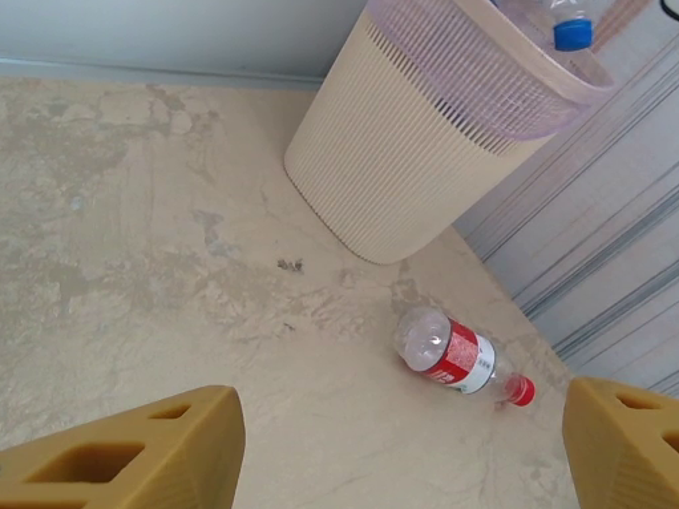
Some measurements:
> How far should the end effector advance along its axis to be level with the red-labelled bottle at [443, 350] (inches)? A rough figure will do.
Around 12 in.
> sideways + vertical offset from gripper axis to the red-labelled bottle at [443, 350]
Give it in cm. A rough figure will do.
4 cm to the right / 25 cm down.
